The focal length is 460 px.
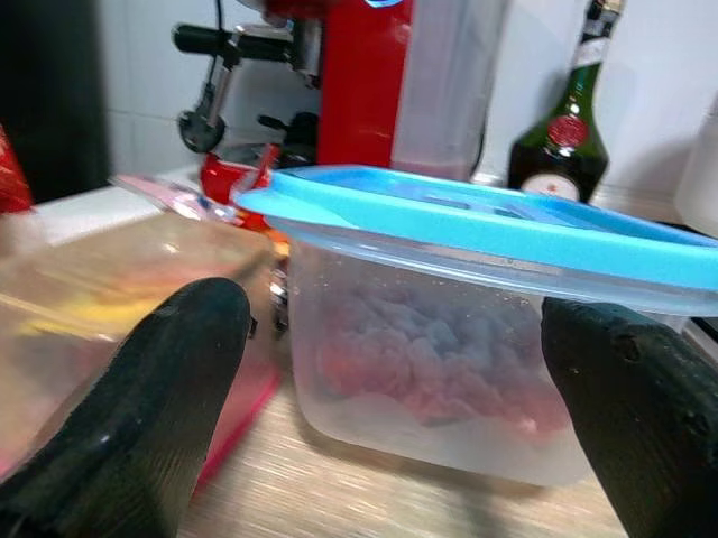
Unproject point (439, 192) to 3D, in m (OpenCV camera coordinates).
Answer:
(0.045, -0.040, 0.256)

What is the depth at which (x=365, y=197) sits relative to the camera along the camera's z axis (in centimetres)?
11.7

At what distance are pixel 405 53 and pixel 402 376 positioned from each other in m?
0.293

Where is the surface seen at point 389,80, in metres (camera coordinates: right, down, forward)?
(0.025, -0.148, 0.365)

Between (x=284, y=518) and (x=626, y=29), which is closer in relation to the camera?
(x=284, y=518)

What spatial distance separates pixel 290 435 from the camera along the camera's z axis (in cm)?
17.3

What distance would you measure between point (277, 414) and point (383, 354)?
0.066 m

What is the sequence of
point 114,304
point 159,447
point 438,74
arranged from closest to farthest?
point 159,447 → point 114,304 → point 438,74

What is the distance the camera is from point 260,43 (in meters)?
0.451

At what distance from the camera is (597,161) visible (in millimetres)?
449

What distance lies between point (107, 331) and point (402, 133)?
12.43 inches

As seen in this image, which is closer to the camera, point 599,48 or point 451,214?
point 451,214

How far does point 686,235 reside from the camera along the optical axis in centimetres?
13.6

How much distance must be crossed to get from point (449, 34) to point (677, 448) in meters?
0.354

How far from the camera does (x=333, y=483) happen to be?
6.10 inches

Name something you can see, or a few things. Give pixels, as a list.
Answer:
- blue-lidded box (449, 335)

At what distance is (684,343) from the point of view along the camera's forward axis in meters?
0.070

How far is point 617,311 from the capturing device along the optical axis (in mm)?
88
